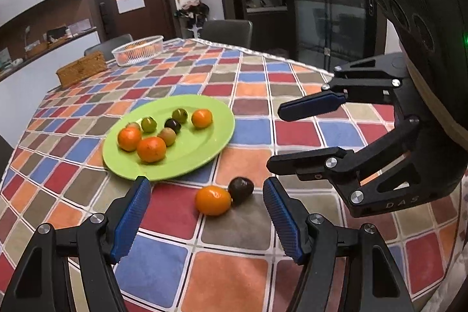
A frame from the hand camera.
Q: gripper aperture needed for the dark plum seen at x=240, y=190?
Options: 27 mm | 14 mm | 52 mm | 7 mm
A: 27 mm
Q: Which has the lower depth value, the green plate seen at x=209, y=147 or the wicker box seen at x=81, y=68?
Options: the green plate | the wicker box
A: the green plate
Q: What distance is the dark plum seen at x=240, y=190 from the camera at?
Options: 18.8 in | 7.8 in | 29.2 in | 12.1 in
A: 7.8 in
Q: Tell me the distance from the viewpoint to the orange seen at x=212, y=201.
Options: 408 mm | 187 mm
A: 187 mm
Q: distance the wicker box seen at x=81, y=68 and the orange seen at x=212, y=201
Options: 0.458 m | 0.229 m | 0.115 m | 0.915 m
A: 0.915 m
